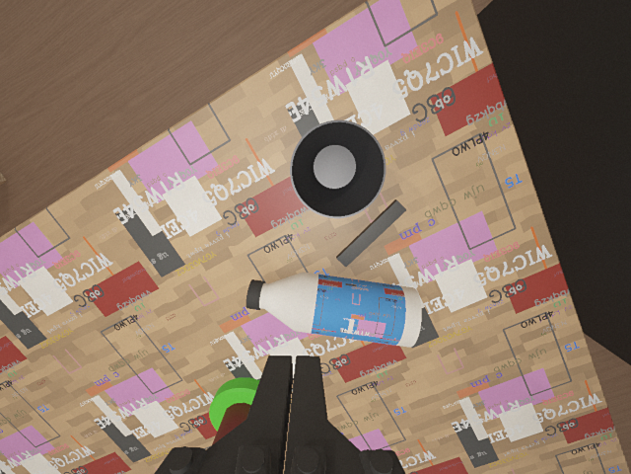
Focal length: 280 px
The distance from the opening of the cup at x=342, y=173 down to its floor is 3.1in.
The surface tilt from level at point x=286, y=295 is 45°.
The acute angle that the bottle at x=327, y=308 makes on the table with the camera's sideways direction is 8°.
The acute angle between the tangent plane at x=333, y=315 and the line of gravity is 78°.
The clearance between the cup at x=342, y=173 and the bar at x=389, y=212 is 1.7in.
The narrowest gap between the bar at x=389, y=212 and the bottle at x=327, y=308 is 0.5in.
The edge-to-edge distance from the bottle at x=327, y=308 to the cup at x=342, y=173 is 3.0in.
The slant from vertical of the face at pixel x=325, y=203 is 8°.
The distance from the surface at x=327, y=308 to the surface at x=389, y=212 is 4.5in.
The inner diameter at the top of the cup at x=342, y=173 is 2.7in.
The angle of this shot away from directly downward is 16°.
